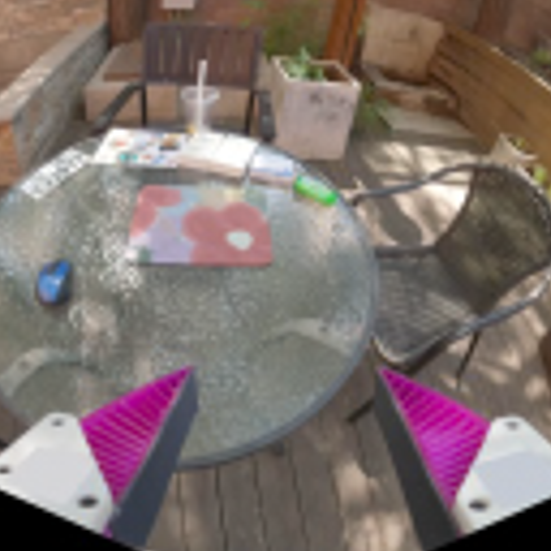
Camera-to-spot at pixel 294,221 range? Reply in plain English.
724mm from the camera.
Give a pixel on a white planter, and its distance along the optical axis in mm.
316,114, 1940mm
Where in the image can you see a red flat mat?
217,234
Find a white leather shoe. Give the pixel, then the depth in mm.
I don't see any white leather shoe in this image.
